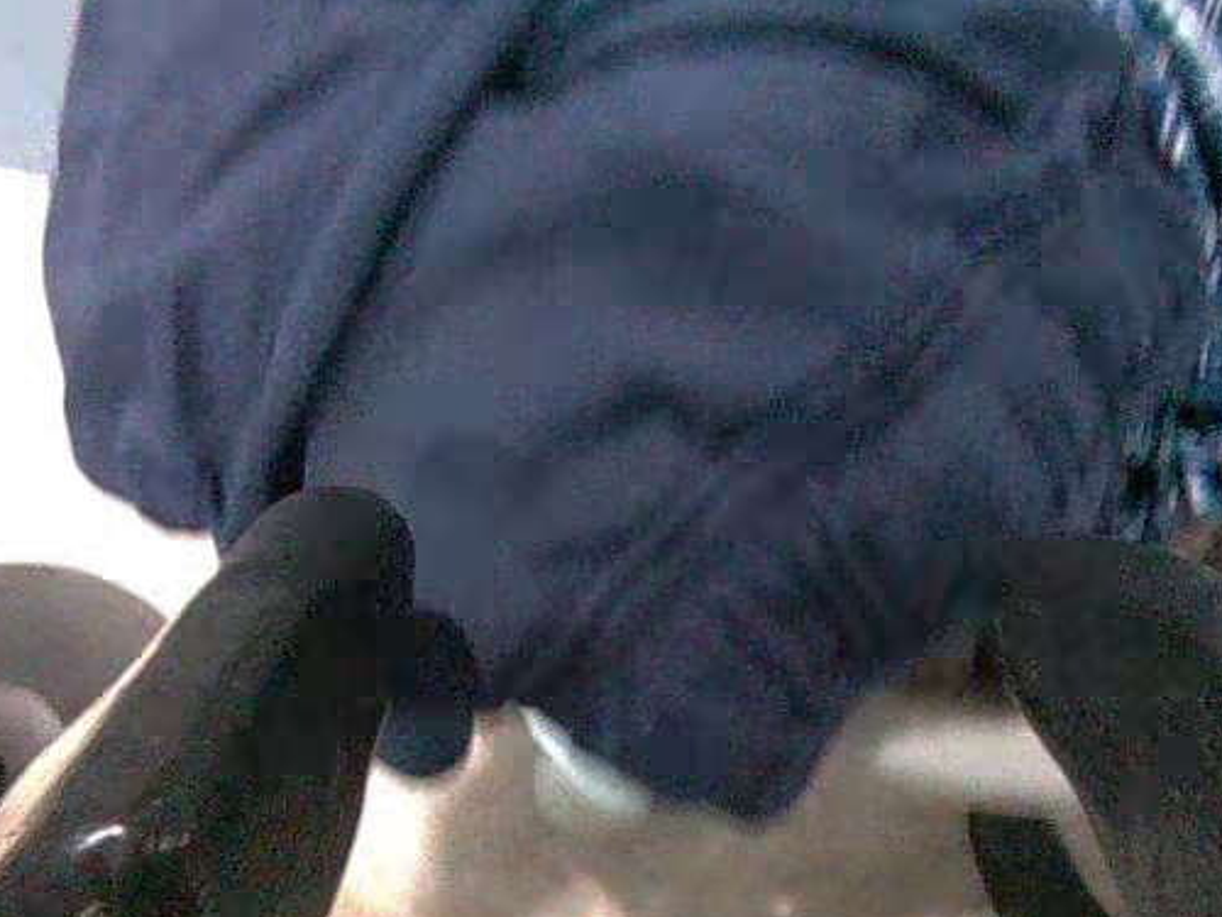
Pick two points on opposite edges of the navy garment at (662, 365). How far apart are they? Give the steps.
Physical span: about 22.6 cm
Edges: (64, 365), (1193, 365)
Span in the image = 1193 - 64 = 1129 px
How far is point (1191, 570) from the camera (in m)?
0.085
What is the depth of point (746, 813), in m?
0.150
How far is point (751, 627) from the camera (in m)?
0.145
